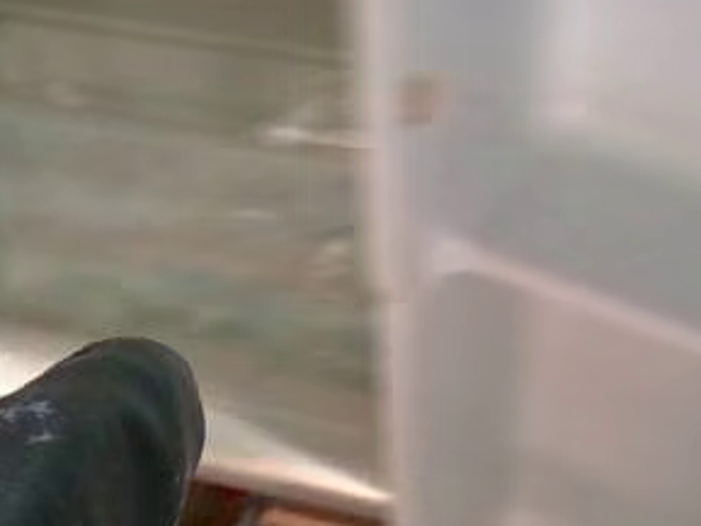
Measured from the camera, the closer of pixel (585, 64) and pixel (127, 505) is pixel (127, 505).
The distance from the camera to pixel (622, 127) is 32 centimeters.
Relative to pixel (59, 430), pixel (464, 250) is further back by 23 centimeters.
